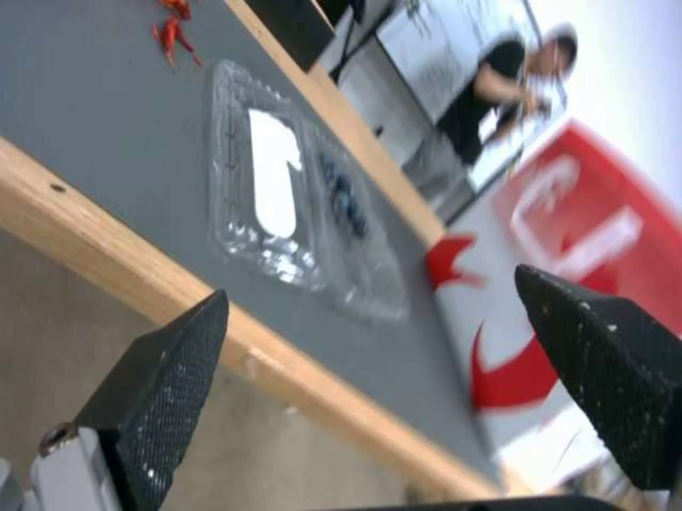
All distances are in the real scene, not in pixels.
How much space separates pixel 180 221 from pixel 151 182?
0.026 m

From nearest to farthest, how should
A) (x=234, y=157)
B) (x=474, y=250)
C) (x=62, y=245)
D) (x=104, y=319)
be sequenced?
(x=62, y=245), (x=234, y=157), (x=474, y=250), (x=104, y=319)

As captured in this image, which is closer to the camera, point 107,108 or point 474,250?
point 107,108

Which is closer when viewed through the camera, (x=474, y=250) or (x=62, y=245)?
(x=62, y=245)

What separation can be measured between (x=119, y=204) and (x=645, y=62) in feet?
12.163

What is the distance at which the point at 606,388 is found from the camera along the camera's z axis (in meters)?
0.079

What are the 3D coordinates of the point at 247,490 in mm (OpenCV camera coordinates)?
(-265, 494, 1003)

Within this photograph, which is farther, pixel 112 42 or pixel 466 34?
pixel 466 34

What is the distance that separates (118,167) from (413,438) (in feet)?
0.904

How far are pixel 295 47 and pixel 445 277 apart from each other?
15.87 inches

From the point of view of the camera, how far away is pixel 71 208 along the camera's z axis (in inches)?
6.73

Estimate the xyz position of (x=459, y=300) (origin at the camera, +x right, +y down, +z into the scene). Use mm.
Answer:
(194, 43, 550)

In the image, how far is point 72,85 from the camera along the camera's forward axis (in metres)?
0.207

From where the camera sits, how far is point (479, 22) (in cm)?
252.0

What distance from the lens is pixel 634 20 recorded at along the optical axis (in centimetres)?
253.3

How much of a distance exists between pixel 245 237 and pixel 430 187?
2.302 metres

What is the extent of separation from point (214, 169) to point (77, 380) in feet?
2.583

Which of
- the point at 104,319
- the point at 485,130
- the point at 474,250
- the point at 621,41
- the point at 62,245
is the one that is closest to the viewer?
the point at 62,245

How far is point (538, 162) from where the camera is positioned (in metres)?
0.532

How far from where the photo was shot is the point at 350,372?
0.930ft

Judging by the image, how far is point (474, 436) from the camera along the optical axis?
1.370 ft

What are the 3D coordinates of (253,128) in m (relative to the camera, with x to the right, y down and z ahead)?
(-0.076, -0.092, 0.309)

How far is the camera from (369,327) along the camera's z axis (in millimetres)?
347
